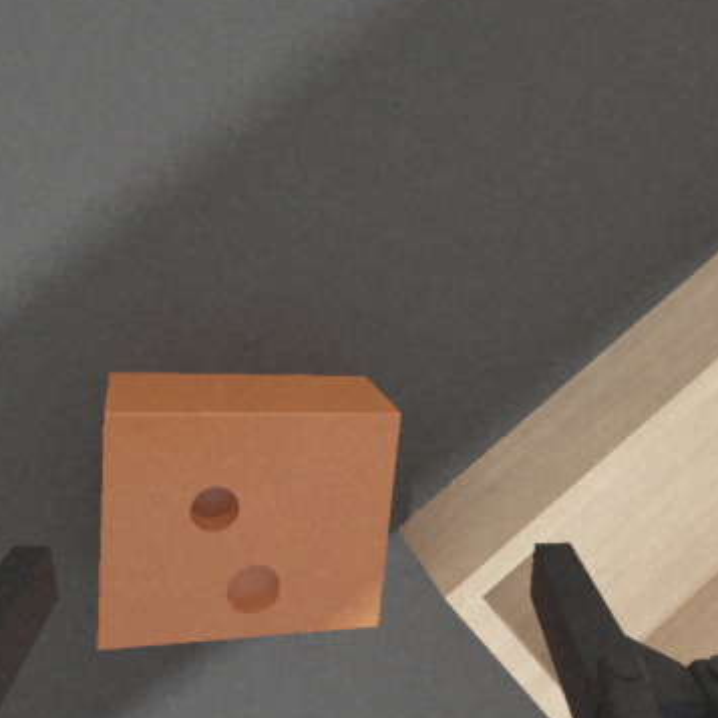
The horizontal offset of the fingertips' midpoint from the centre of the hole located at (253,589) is 3.5 cm.
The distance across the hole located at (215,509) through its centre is 1.3 cm.
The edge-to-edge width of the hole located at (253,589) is 1.4 cm.
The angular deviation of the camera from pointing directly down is 22 deg.
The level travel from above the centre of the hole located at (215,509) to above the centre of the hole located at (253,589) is 2.6 cm.
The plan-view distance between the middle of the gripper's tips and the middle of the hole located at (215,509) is 1.5 cm.
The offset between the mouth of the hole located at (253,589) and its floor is 0.4 cm.
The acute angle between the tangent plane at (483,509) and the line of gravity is 0 deg.
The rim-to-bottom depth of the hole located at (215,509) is 0.8 cm.
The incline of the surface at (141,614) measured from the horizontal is 0 deg.
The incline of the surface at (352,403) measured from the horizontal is 90 deg.
